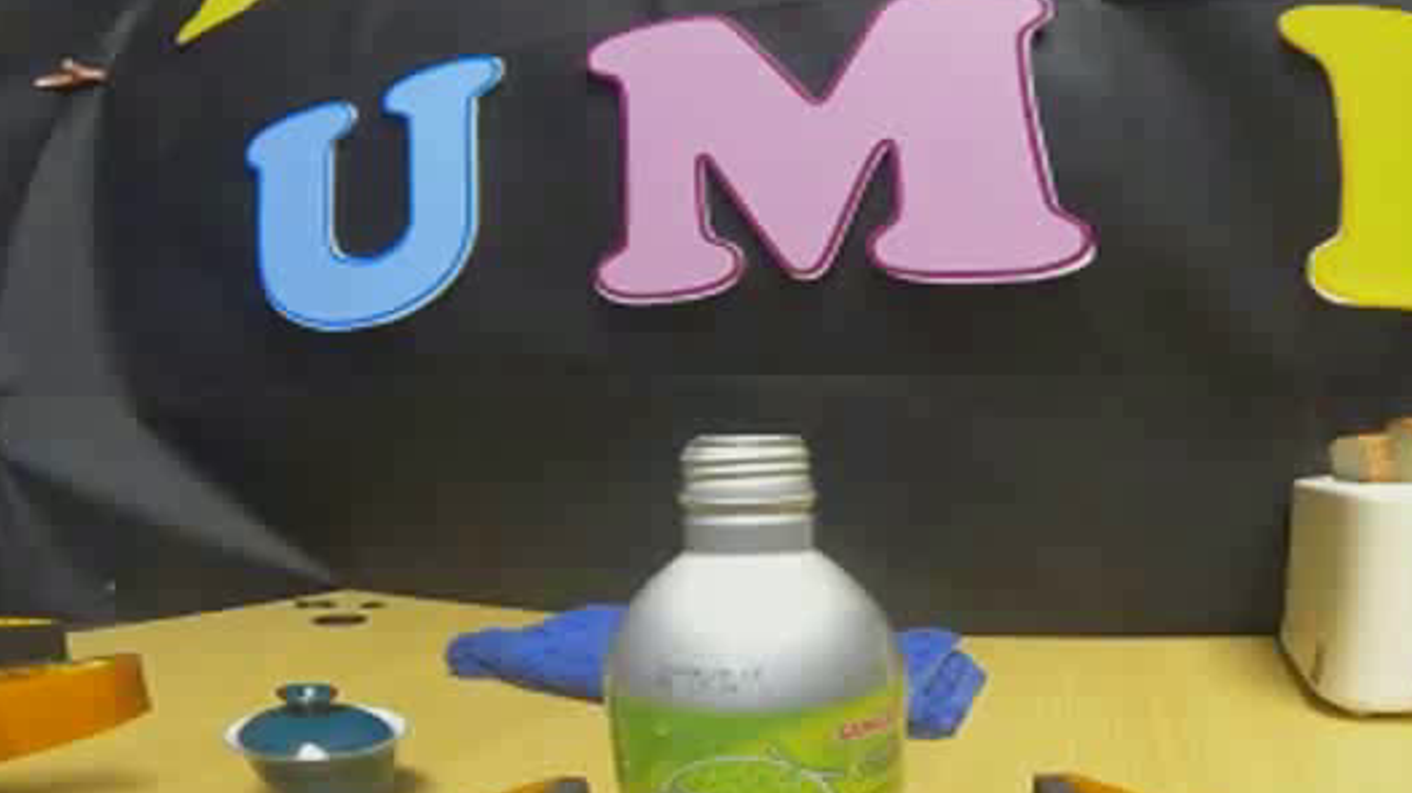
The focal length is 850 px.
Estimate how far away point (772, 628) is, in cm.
15.5
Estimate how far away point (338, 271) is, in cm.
66.0
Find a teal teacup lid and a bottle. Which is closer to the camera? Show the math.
Teal teacup lid: at (306, 732), depth ≈ 30.2 cm
Bottle: at (759, 679), depth ≈ 15.2 cm
Depths: 15.2 < 30.2
Closer to the camera: bottle
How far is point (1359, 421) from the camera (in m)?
0.466
